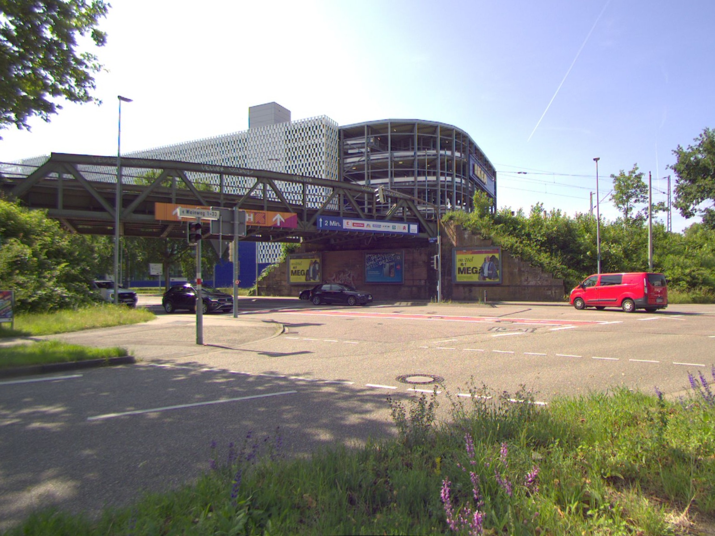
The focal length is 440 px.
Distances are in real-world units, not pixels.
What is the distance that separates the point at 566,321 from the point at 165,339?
13.1 m

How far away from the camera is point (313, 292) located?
96.7ft

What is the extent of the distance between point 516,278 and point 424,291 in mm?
7508

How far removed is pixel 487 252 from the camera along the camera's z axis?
113ft

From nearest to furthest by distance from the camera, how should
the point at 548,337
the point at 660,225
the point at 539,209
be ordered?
the point at 548,337, the point at 539,209, the point at 660,225

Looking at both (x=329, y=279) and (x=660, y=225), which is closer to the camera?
(x=329, y=279)

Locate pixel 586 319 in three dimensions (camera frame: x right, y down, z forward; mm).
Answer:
(8628, 1862, 16193)

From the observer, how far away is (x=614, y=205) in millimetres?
42529

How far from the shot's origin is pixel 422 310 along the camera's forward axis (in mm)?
21336

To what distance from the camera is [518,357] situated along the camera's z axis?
8.58m

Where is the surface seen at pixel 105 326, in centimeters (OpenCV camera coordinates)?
(-779, 175, 1401)

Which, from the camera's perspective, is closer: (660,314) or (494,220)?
(660,314)

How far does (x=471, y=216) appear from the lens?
3681cm

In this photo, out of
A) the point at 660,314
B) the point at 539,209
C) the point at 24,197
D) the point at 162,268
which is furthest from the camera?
the point at 162,268

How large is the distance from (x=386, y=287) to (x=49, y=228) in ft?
79.1

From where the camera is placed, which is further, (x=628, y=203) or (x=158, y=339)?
(x=628, y=203)

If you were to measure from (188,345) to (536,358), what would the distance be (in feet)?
26.6

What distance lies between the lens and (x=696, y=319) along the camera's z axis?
15.7 m

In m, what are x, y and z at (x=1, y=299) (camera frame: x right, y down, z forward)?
(-10.27, 0.89, 13.24)

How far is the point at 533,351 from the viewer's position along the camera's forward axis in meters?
9.40

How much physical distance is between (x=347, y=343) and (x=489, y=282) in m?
25.7

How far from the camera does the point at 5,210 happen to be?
21.1 metres

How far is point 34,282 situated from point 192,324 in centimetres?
843
